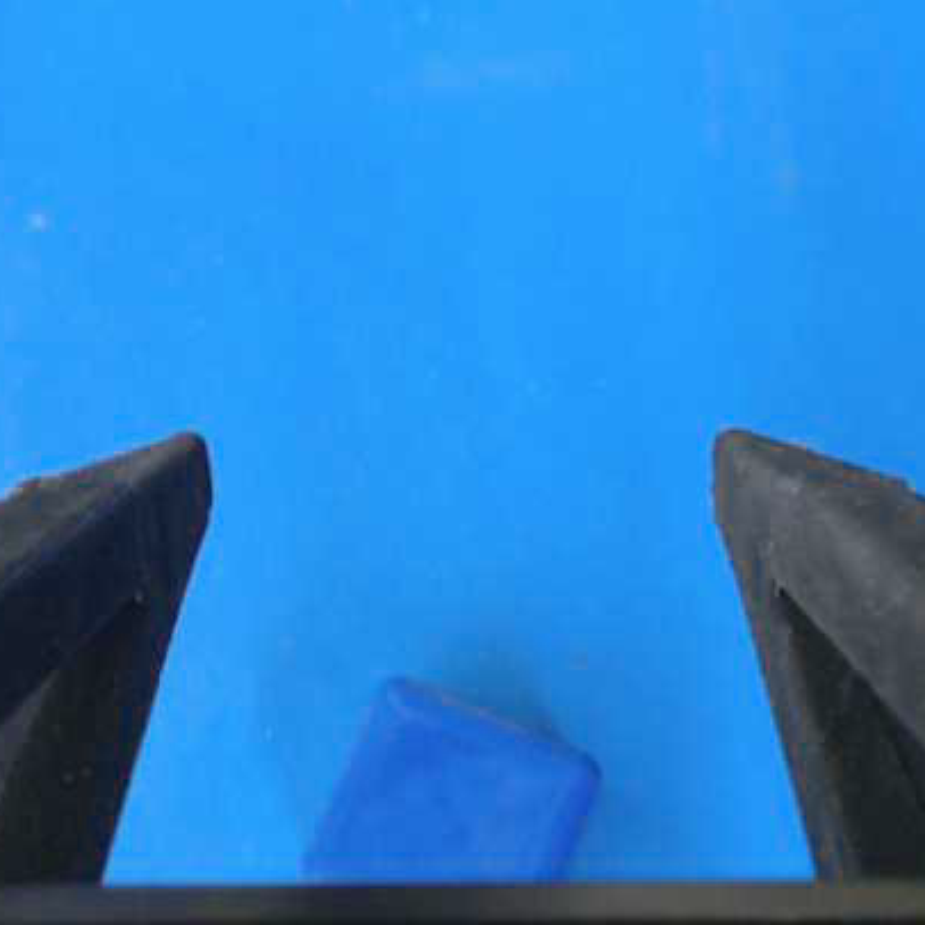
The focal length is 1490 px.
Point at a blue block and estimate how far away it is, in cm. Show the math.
Pixel: (449, 793)
Opposite edges: (348, 774), (565, 863)
Apparent span = √((565 - 348)² + (863 - 774)²) = 235 px
Real span ≈ 3.8 cm
Depth = focal length · real span / apparent span = 1490 · 3.8 / 235 = 24.1 cm
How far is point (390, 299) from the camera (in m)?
0.31
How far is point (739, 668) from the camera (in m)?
0.29
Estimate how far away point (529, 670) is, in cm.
28.9
